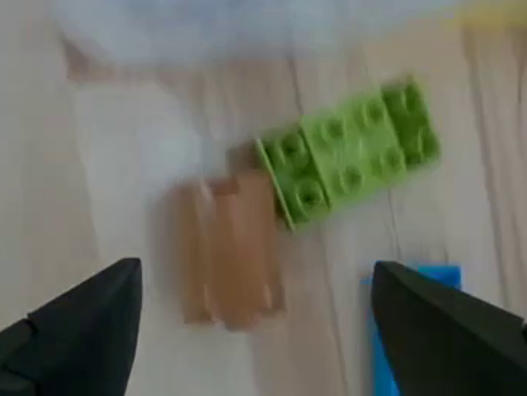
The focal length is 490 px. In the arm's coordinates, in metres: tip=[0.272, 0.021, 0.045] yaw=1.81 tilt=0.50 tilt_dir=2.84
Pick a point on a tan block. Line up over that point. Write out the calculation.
Tan block: at (228, 250)
Spot straight below the gripper: (218, 267)
Offset right in the image ≈ 0.003 m
Offset up in the image ≈ 0.005 m
Image right, in the arm's axes = (cos(yaw), sin(yaw)) = (cos(1.81), sin(1.81)) = (-0.237, 0.972)
Image up, in the arm's axes = (-sin(yaw), cos(yaw)) = (-0.972, -0.237)
Move = offset right × image right + offset up × image up = 0.003 × (-0.237, 0.972) + 0.005 × (-0.972, -0.237) = (-0.006, 0.002) m
Goal = tip + move = (0.272, 0.021) + (-0.006, 0.002) = (0.266, 0.023) m
Distance to move = √((-0.006)² + 0.002²) = 0.006 m
Already lined up (within 0.02 m)? 0.006 < 0.02, so yes
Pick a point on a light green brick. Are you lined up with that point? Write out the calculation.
Light green brick: at (349, 150)
Spot straight below the gripper: (218, 267)
Offset right in the image ≈ 0.047 m
Offset up in the image ≈ 0.038 m
Image right, in the arm's axes = (cos(yaw), sin(yaw)) = (cos(1.81), sin(1.81)) = (-0.237, 0.972)
Image up, in the arm's axes = (-sin(yaw), cos(yaw)) = (-0.972, -0.237)
Move = offset right × image right + offset up × image up = 0.047 × (-0.237, 0.972) + 0.038 × (-0.972, -0.237) = (-0.048, 0.037) m
Goal = tip + move = (0.272, 0.021) + (-0.048, 0.037) = (0.224, 0.058) m
Distance to move = √((-0.048)² + 0.037²) = 0.061 m
Lined up (within 0.02 m)? 0.061 ≥ 0.02, so no
